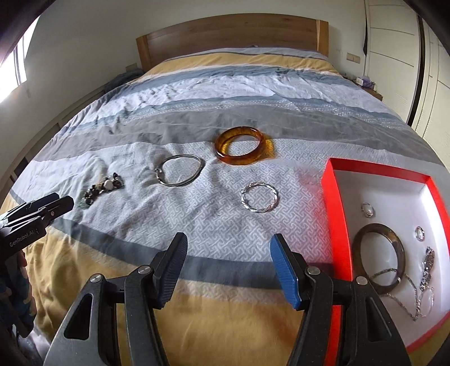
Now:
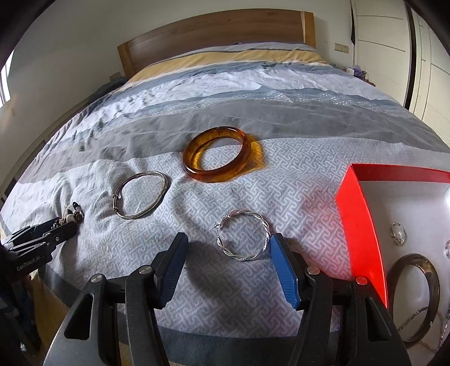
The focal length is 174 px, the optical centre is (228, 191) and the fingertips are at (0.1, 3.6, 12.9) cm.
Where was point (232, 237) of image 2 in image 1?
[250, 197]
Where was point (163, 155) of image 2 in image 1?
[197, 143]
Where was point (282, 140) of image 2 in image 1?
[288, 140]
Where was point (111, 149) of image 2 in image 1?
[147, 134]
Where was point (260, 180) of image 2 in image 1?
[271, 164]
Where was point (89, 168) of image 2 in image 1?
[127, 148]
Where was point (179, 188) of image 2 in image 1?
[213, 166]
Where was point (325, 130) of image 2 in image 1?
[321, 135]
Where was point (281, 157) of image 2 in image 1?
[286, 152]
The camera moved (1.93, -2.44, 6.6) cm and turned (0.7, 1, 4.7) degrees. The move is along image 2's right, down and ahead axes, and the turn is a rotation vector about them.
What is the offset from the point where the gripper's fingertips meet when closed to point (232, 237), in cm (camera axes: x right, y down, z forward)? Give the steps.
In image 1: (250, 197)
Lens distortion: small
Corrected for the turn = (250, 197) rotated by (-0.7, -1, -4.7) degrees = (247, 197)
Parallax in y = 197 - 237 = -40 px
Pixels from centre = 197 - 191 = 6 px
Depth = (focal length × move down - pixels from centre × move ahead) / parallax = (174 × (-2.44) - 6 × 6.6) / (-40) = (-424.56 - 39.6) / (-40) = -464.16 / (-40) = 11.6 cm
Right of the camera = (x - centre x) × depth / focal length = (232 - 228) × 11.6 / 174 = 0.3 cm
Down from the camera = (y - centre y) × depth / focal length = (237 - 191) × 11.6 / 174 = 3.1 cm
Offset = (right, down, depth) - fingertips = (0.3, 3.1, 11.6) - (0.1, 3.6, 12.9) = (0.2, -0.5, -1.3) cm
Is that point where the fingertips would close? yes
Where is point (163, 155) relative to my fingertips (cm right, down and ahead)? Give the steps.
In image 1: (197, 143)
Lens distortion: too large to triangulate
Depth ≈ 20.0 cm
Right of the camera ≈ -8.1 cm
Down from the camera ≈ -4.5 cm
Offset = (right, down, depth) - fingertips = (-8.1, -4.5, 20.0) - (0.1, 3.6, 12.9) = (-8.2, -8.1, 7.1) cm
Is that point where the fingertips would close? no
